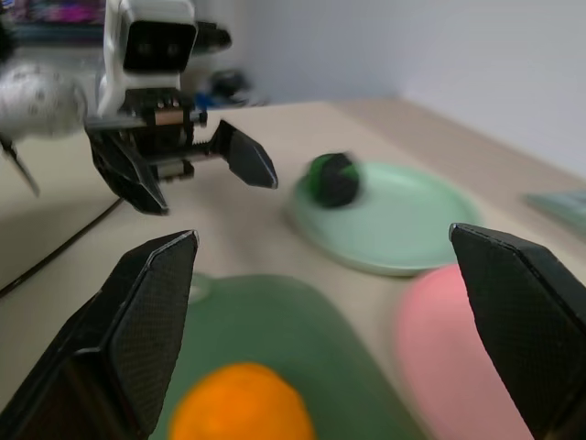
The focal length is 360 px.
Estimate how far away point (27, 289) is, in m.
0.292
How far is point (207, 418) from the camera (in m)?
0.161
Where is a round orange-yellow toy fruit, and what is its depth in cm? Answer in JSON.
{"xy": [243, 402], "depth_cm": 16.6}
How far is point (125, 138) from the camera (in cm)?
21.9
